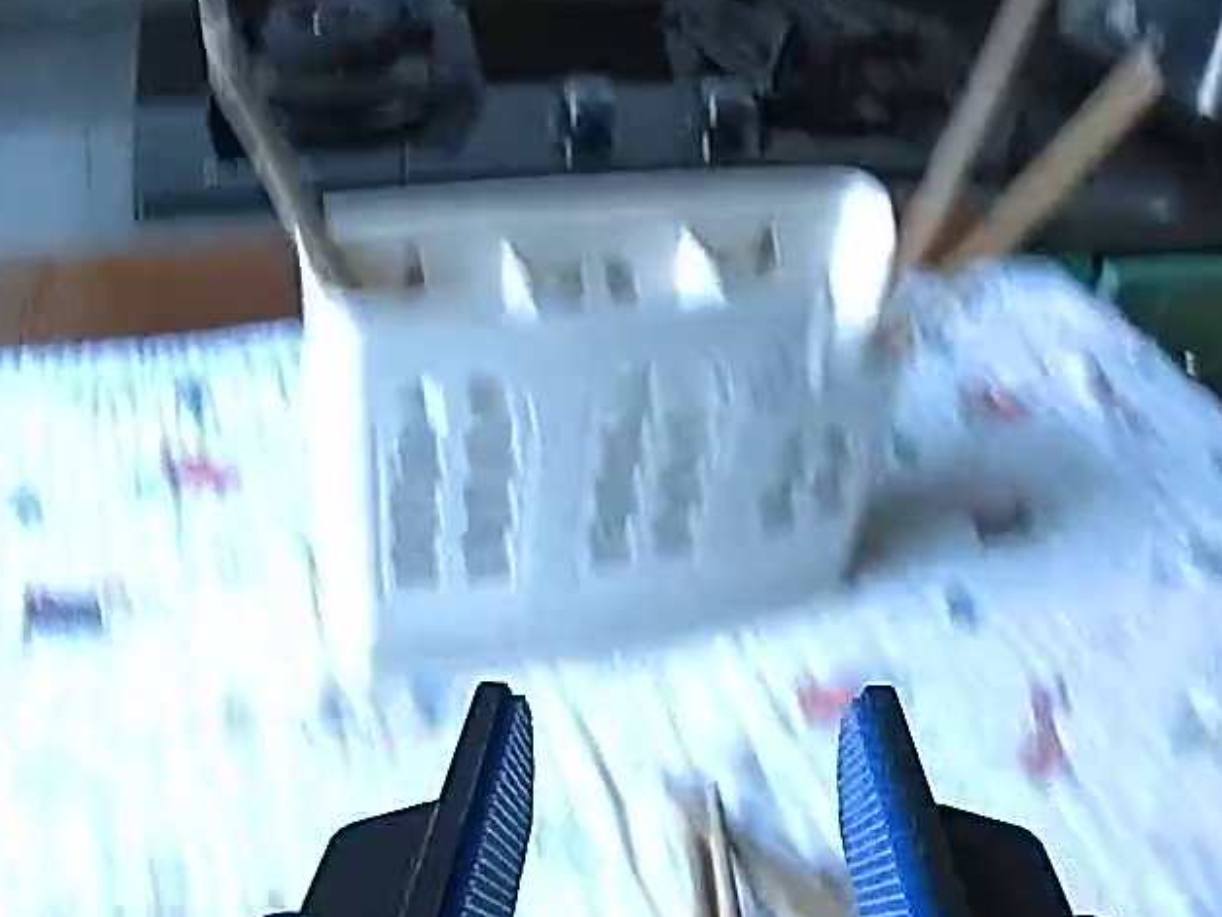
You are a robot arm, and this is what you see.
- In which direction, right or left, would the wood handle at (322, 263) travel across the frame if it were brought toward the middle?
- right
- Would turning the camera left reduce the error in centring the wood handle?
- yes
